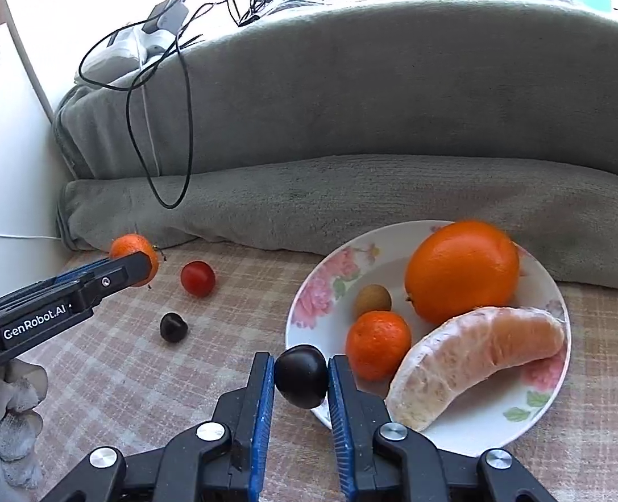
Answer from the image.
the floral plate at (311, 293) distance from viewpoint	24 cm
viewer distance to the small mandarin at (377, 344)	18 cm
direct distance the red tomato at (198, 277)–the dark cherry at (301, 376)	21 cm
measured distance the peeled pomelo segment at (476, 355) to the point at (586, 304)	13 cm
